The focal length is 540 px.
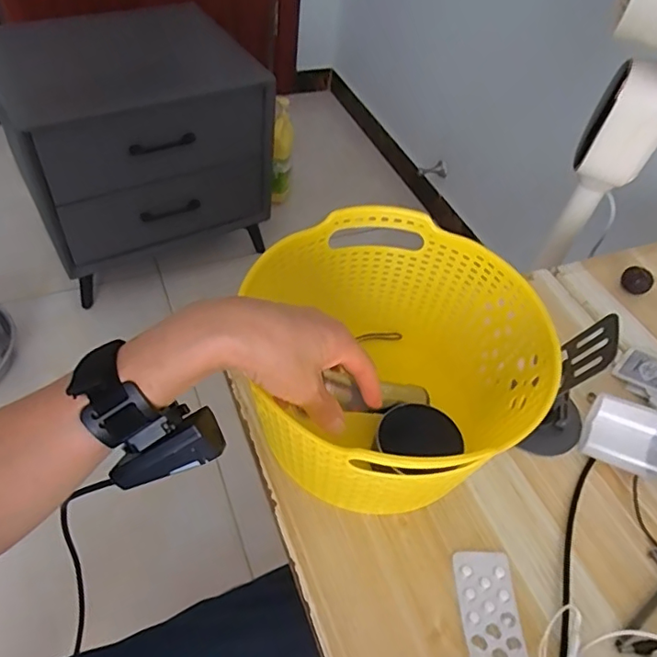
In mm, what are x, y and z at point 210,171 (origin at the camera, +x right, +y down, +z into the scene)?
(-235, -313, 1081)

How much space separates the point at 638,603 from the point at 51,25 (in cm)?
124.3

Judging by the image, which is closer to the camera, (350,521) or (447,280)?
(350,521)

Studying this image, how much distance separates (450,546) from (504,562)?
0.042m

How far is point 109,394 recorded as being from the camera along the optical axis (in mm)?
299

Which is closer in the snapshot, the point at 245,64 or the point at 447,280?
the point at 447,280

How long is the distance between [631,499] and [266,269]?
0.360 m

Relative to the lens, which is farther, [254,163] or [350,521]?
[254,163]

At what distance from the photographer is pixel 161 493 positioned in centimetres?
86.6

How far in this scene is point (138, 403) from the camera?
1.015 feet

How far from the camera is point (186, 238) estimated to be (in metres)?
1.169

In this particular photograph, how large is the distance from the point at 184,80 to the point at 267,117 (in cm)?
17.4

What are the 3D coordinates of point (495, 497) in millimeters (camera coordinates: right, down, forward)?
(138, 140, 452)

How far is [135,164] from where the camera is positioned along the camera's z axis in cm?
99.0

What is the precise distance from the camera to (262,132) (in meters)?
1.066

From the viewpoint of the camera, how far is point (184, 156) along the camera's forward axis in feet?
3.378

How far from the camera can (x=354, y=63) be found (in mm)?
1769

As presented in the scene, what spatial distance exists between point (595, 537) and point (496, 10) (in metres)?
1.896

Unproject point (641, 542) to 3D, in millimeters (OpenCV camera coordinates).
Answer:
(253, 173, 442)

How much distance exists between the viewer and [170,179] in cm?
105.6

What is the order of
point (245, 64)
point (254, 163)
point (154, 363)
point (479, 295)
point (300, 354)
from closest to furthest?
point (154, 363) → point (300, 354) → point (479, 295) → point (245, 64) → point (254, 163)

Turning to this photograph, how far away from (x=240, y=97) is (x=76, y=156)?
306 mm

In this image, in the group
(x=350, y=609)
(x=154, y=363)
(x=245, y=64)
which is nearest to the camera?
(x=154, y=363)
